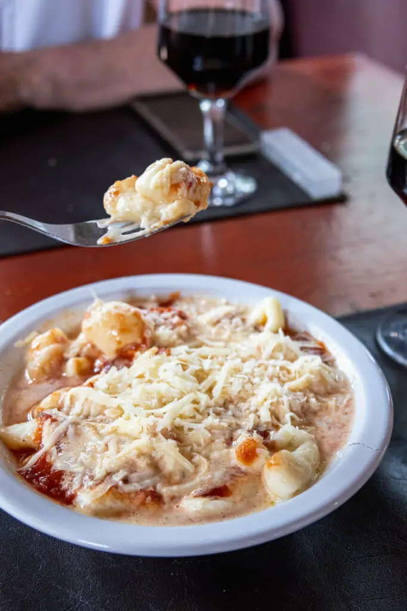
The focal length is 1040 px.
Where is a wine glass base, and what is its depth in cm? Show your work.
Position in the image: (229, 187)
Opposite edges: (199, 166), (255, 192)
Span in pixels = sqrt((255 - 199)^2 + (192 - 166)^2) = 62 px
Physical span: about 4.3 cm
Depth = focal length * physical span / span in pixels = 1040 * 4.3 / 62 = 72.1 cm
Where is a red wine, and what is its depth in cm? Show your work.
Position in the image: (213, 48)
Opposite edges: (158, 50), (268, 45)
Span in pixels = sqrt((268 - 158)^2 + (50 - 45)^2) = 110 px
Physical span: about 7.3 cm
Depth = focal length * physical span / span in pixels = 1040 * 7.3 / 110 = 69.0 cm
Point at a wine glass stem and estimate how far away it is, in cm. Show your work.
Position in the image: (213, 134)
Opposite edges: (212, 99), (215, 175)
Span in pixels = sqrt((215 - 212)^2 + (175 - 99)^2) = 76 px
Physical span: about 5.3 cm
Depth = focal length * physical span / span in pixels = 1040 * 5.3 / 76 = 72.5 cm
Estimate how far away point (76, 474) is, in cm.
46.7
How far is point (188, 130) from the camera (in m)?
0.794
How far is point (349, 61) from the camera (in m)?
0.958
